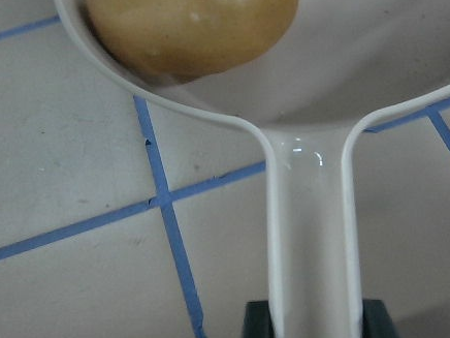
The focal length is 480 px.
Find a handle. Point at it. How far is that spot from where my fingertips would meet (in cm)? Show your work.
Where the fingertips would meet: at (314, 332), depth ≈ 16.0 cm
Handle: at (312, 226), depth ≈ 15.6 cm
Ahead = object depth - fingertip depth = 15.6 - 16.0 = -0.4 cm
Right of the fingertips ≈ -0.1 cm
Down from the fingertips ≈ -3.6 cm
Distance = √(ahead² + right² + down²) = √((-0.4)² + (-0.1)² + (-3.6)²) = 3.6 cm
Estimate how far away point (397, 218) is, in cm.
39.2
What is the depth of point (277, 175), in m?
0.161
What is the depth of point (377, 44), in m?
0.228
